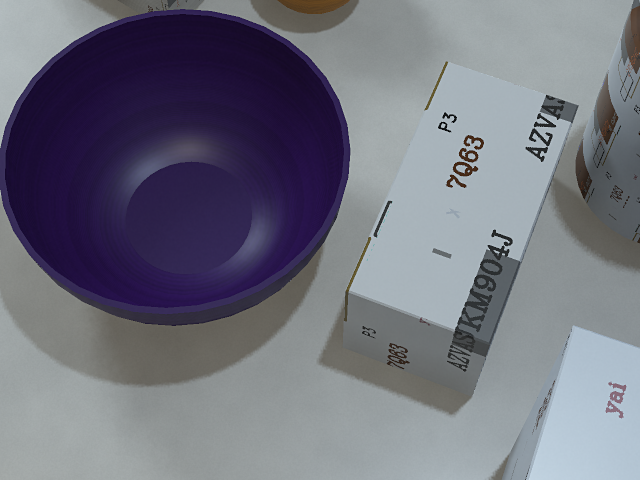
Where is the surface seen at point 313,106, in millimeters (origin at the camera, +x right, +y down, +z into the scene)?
(-3, -66, 591)

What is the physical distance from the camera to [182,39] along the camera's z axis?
1.983 feet

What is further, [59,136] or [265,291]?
[59,136]

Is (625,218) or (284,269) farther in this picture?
(625,218)

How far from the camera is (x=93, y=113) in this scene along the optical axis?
0.611 meters

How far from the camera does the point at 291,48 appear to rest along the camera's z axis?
0.581 metres

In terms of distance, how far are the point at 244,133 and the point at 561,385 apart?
267 mm

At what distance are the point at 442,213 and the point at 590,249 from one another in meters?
0.109

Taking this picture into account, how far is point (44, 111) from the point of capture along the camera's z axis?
0.587 meters

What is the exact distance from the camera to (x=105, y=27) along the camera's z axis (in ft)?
1.925

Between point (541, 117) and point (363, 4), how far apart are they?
158 millimetres

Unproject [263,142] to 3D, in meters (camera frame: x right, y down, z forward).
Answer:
(-0.029, -0.050, 0.621)

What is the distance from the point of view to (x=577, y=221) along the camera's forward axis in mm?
617

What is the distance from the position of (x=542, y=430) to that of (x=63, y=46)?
380mm

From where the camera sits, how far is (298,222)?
596mm

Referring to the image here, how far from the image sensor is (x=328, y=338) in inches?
23.19
